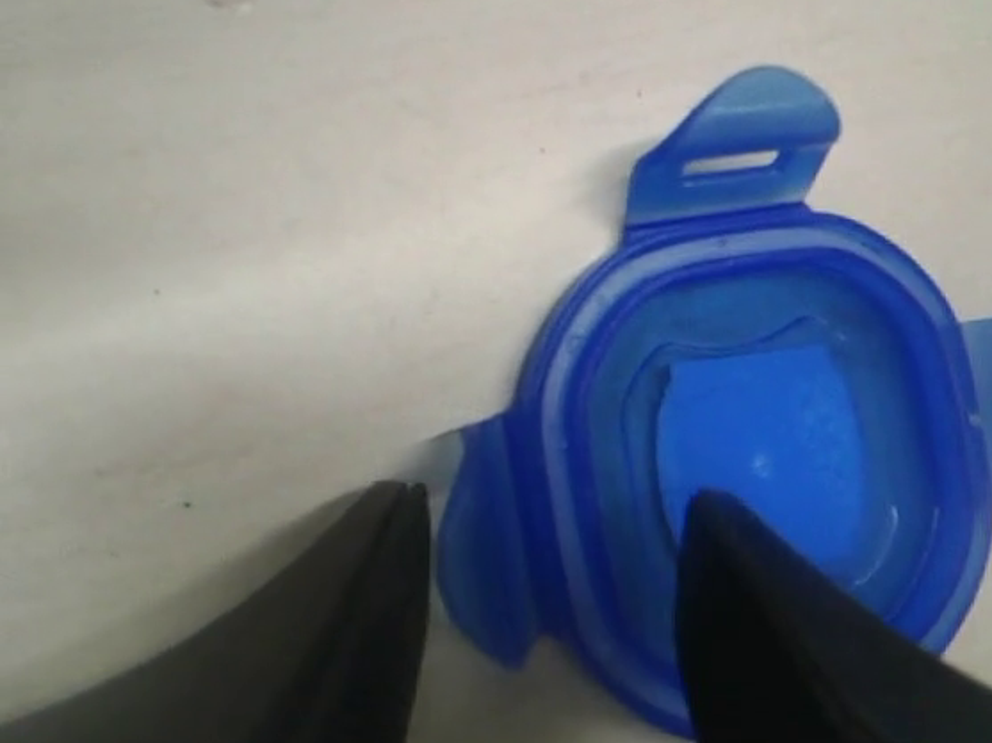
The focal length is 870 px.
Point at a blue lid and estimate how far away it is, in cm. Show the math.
Pixel: (757, 351)
Endpoints: (566, 293), (950, 637)
Span in the image = √((950 - 566)² + (637 - 293)²) = 516 px
Actual span ≈ 8.5 cm
Distance from the camera = focal length × actual span / span in the image = 870 × 8.5 / 516 = 14.3 cm
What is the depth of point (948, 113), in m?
0.162
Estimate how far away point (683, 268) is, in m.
0.137
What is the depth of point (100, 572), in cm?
11.3
